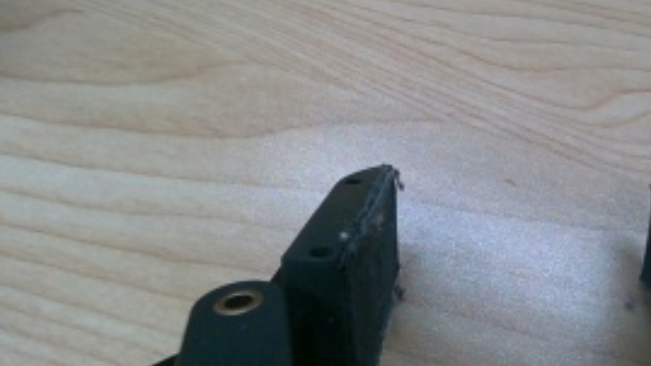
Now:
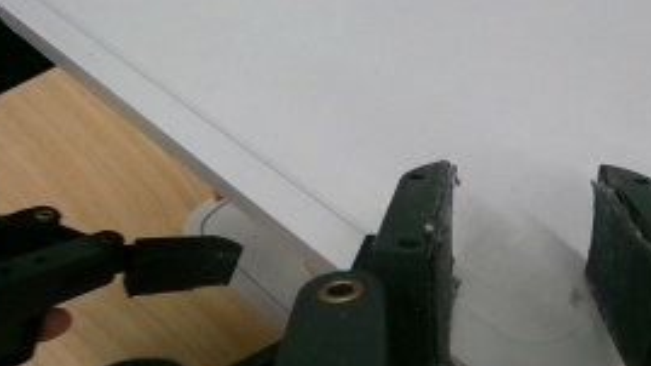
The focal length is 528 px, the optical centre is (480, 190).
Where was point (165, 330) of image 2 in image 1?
out of view
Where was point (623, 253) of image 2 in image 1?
on the gripper
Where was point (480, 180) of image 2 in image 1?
moved
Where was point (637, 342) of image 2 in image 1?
on the gripper
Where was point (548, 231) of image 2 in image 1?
moved
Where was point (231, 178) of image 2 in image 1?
moved
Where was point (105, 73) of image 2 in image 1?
out of view
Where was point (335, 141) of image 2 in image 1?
out of view
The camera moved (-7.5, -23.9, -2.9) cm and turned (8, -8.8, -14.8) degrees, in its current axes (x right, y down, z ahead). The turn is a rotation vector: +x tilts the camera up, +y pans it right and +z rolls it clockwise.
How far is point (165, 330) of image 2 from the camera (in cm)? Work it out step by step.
Match in image 1: out of view, so can't triangulate
Depth ~ 27.6 cm
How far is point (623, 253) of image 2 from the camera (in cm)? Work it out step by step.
Match in image 1: it moves with the camera, so can't triangulate
Depth ~ 8.1 cm
